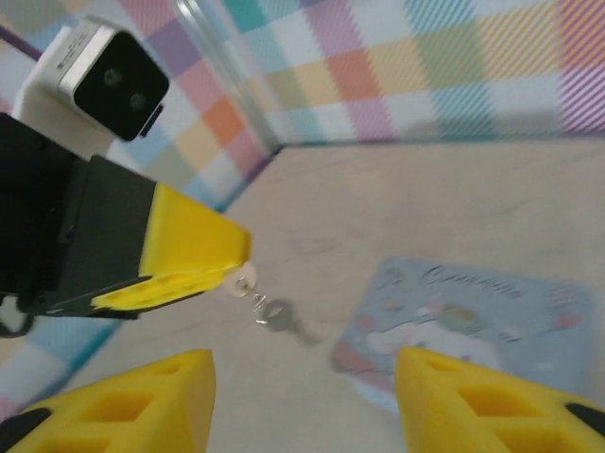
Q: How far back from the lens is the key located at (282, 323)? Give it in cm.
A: About 48.7 centimetres
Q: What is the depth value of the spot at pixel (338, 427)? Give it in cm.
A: About 35.7 centimetres
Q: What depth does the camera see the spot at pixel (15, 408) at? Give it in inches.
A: About 24.8 inches
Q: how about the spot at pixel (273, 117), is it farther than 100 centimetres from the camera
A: No
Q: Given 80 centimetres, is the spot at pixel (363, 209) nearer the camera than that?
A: Yes
